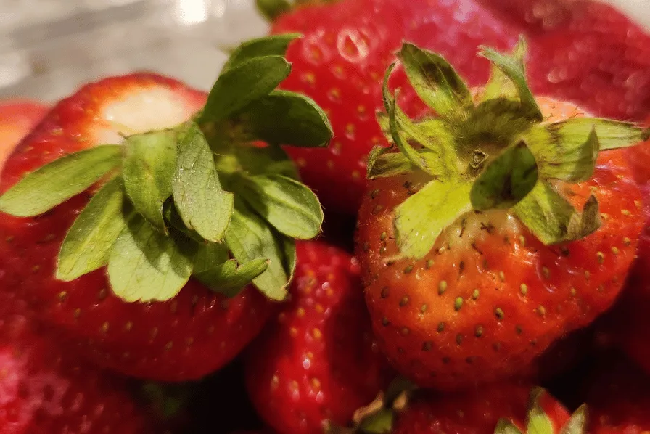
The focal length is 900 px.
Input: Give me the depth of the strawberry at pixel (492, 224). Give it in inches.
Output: Roughly 4.6 in from the viewpoint.
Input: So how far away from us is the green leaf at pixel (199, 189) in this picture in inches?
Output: I'd estimate 4.6 in.
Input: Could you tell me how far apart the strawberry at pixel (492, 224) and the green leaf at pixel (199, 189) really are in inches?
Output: About 1.5 in, straight-line.
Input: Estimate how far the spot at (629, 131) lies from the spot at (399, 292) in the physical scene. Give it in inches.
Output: 1.4 in
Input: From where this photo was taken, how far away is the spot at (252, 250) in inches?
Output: Around 4.9 in.
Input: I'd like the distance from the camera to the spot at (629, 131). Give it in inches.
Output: The depth is 4.5 in.
